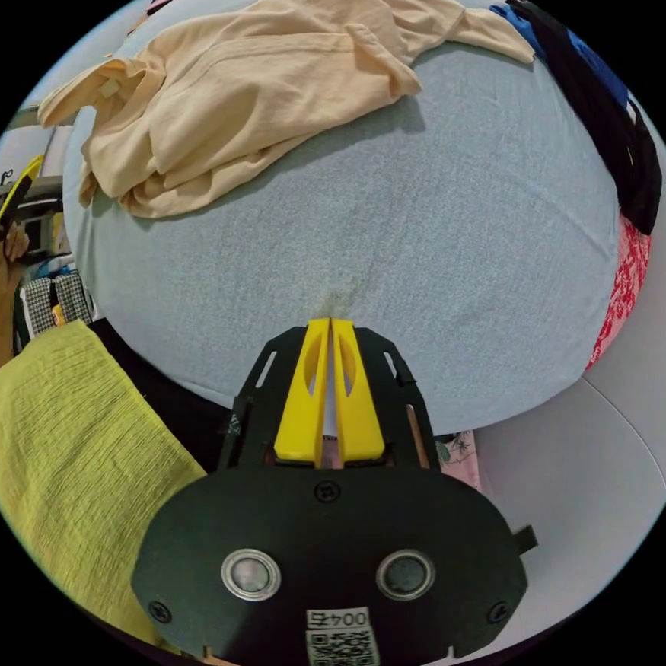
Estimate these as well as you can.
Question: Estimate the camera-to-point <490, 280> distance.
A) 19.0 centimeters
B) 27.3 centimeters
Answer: A

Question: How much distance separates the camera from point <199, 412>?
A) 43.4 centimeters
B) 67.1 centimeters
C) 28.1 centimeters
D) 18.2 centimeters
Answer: C

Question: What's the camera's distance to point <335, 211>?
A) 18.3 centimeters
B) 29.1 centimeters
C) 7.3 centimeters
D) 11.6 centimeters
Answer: A

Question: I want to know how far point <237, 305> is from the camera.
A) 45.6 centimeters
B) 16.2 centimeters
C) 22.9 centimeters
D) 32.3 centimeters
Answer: C

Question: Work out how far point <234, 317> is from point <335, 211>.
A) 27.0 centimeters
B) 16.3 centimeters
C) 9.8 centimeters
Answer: B

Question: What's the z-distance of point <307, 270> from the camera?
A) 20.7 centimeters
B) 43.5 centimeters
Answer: A

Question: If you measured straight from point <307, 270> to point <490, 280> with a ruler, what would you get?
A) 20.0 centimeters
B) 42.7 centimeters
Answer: A

